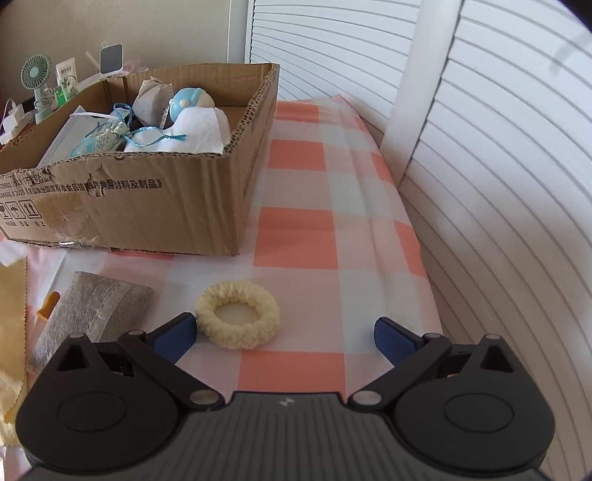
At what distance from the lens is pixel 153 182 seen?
0.410ft

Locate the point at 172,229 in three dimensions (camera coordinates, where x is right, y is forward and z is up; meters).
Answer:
(-0.068, 0.152, 0.014)

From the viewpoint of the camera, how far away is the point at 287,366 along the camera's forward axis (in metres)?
0.138

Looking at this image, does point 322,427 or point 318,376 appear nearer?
point 322,427

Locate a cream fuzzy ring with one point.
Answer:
(237, 318)

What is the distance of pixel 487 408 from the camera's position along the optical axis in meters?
0.047

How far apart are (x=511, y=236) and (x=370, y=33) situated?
33.6 centimetres

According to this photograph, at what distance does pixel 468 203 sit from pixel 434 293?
12.3 centimetres

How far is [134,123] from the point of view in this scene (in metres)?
0.249

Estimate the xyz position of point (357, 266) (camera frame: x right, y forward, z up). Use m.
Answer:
(0.046, 0.184, -0.009)

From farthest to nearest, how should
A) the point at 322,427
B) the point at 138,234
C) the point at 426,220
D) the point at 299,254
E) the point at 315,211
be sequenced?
the point at 426,220 → the point at 315,211 → the point at 299,254 → the point at 138,234 → the point at 322,427

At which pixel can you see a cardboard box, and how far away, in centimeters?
(148, 207), 13.8 centimeters

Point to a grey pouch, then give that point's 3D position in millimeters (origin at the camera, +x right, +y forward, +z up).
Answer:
(93, 307), at (-117, 132, -32)

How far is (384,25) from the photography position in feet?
0.872

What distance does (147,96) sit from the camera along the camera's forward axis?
0.765 ft

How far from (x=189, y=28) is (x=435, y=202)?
918mm

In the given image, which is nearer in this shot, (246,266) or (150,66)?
(246,266)

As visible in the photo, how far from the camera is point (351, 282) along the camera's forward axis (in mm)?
175

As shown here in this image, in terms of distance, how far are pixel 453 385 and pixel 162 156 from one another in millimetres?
143

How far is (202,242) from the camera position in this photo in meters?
0.161
